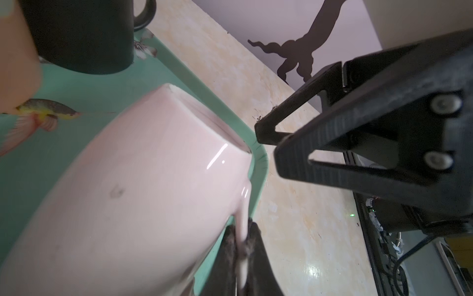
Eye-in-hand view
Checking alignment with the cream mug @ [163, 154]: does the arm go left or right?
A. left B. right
A.
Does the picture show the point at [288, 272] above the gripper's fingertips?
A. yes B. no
B.
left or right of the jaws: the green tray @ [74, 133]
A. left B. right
A.
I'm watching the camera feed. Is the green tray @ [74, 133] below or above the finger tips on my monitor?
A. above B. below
A.
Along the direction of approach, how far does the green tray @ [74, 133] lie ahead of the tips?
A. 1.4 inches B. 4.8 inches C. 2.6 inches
C.
